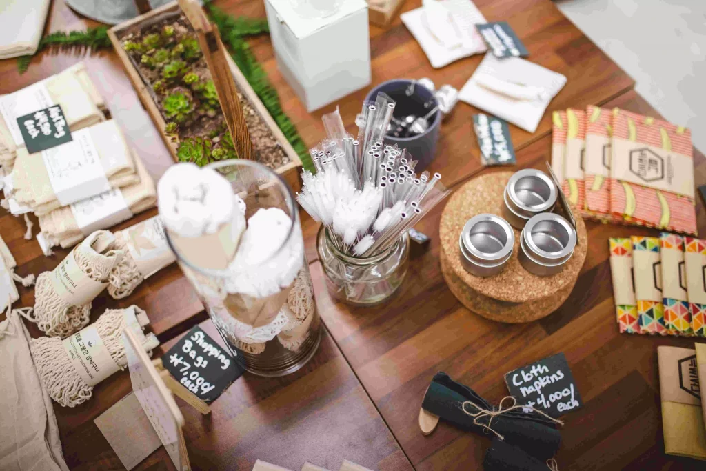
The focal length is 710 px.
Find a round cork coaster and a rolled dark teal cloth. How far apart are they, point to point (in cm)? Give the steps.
Round cork coaster: at (512, 272), depth ~ 87.2 cm
Rolled dark teal cloth: at (503, 423), depth ~ 81.9 cm
Gap across the image ~ 17.4 cm
Depth gap = 87.2 - 81.9 = 5.3 cm
Straight-line distance = sqrt(gap across the image**2 + depth gap**2) = sqrt(17.4**2 + 5.3**2) = 18.2 cm
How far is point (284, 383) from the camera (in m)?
0.88
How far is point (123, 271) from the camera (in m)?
0.90
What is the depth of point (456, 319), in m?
0.91
